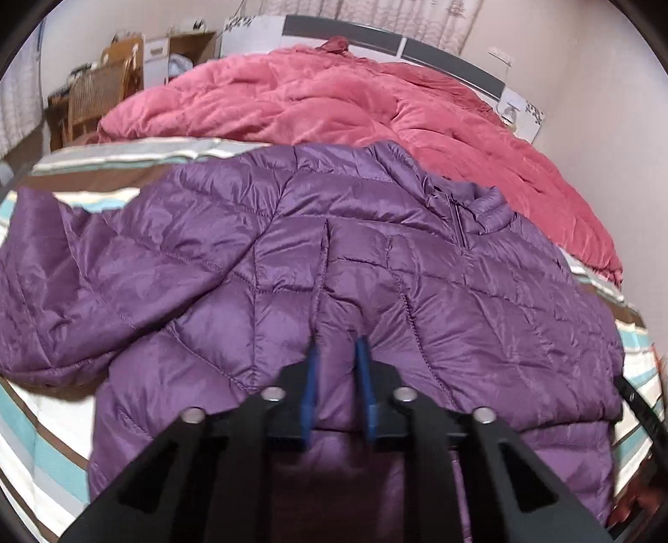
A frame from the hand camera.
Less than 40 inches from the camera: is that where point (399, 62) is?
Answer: no
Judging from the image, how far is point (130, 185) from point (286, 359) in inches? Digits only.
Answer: 9.2
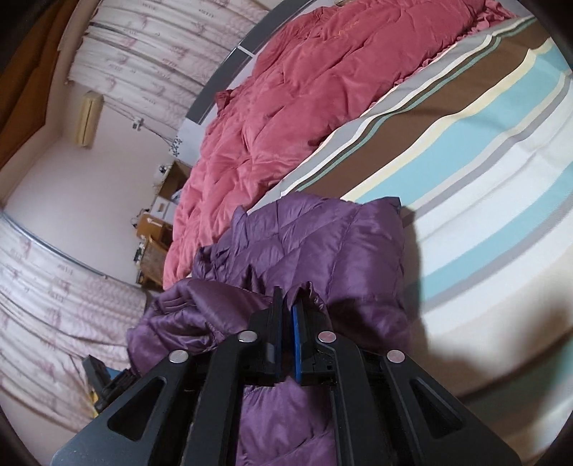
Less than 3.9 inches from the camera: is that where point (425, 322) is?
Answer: no
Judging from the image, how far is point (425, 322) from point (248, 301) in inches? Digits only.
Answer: 5.2
